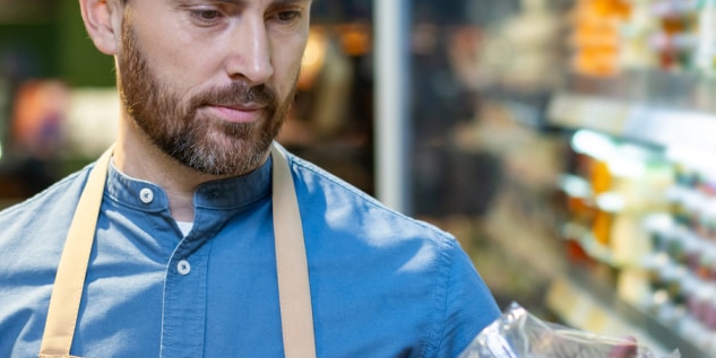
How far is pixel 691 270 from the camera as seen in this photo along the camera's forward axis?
2.75 m

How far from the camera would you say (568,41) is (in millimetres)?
4032

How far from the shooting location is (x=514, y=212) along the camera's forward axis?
4.31m

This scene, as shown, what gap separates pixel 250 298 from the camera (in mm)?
1579

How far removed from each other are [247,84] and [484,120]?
124 inches

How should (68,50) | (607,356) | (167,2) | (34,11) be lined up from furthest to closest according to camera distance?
(34,11) → (68,50) → (167,2) → (607,356)

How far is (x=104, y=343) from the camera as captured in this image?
1.55 m

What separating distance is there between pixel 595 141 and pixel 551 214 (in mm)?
419

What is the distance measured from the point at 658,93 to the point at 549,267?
115 cm

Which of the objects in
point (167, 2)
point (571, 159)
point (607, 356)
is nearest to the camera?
point (607, 356)

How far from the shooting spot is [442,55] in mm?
4750

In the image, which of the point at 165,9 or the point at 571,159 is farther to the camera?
the point at 571,159

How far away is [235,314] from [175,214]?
0.13 metres

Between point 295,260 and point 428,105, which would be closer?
point 295,260

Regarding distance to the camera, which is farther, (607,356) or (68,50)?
(68,50)

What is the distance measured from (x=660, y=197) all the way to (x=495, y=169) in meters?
1.50

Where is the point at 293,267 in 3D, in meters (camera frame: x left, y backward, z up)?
(0.06, -1.58, -0.08)

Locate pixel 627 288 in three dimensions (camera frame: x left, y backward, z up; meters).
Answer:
(-0.51, -3.12, -0.21)

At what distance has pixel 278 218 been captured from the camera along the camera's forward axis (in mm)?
1610

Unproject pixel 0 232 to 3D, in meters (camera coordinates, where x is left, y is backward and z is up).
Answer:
(0.36, -1.67, -0.05)

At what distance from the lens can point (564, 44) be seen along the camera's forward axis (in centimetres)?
408

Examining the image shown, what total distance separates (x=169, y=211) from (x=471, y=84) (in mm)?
3253

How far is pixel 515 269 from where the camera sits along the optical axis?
4035mm
